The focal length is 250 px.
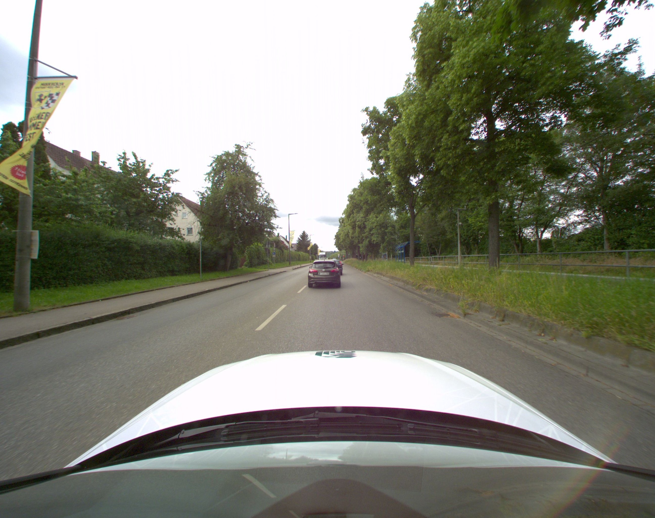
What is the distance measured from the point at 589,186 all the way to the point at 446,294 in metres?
19.8

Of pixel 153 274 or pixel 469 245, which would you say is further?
pixel 469 245

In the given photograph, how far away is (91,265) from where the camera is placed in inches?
505

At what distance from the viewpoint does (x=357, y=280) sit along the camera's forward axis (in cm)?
1712

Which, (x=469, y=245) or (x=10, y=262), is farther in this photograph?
(x=469, y=245)

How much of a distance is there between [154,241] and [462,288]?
18815mm

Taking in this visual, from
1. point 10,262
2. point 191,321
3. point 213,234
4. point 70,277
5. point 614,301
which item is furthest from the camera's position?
point 213,234

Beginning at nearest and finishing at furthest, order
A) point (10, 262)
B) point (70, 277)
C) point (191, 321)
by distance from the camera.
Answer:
point (191, 321)
point (10, 262)
point (70, 277)

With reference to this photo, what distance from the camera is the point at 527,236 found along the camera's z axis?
26.7 meters

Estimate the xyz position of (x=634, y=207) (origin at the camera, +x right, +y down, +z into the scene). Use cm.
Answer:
(2150, -352, 1740)

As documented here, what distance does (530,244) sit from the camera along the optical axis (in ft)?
85.6

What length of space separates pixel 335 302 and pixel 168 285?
10.5 m

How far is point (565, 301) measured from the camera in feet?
14.3

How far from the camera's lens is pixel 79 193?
447 inches

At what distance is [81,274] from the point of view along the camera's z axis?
40.6ft

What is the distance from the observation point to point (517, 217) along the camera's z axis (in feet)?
86.6

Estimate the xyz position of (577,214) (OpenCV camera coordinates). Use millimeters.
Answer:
(22016, -3790, 21962)

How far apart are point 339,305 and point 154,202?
19.6m

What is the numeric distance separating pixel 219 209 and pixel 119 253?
10.0 metres

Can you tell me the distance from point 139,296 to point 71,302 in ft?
7.19

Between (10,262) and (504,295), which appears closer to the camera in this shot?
(504,295)

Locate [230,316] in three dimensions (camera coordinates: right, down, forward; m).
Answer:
(-2.86, 1.63, 6.88)

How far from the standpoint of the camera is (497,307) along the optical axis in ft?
18.2
